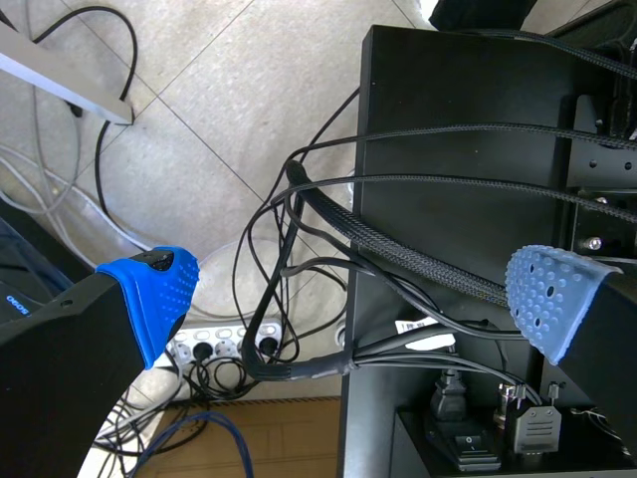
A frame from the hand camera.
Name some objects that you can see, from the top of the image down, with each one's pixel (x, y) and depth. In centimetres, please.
black cable: [587, 56]; 26.1 cm
black cable: [365, 236]; 26.6 cm
black cable: [418, 291]; 27.3 cm
white power strip: [225, 339]; 75.4 cm
black cable: [404, 358]; 28.1 cm
white cable: [173, 390]; 78.1 cm
black power plug: [448, 402]; 28.6 cm
blue cable: [220, 419]; 72.9 cm
brown cardboard box: [291, 438]; 68.9 cm

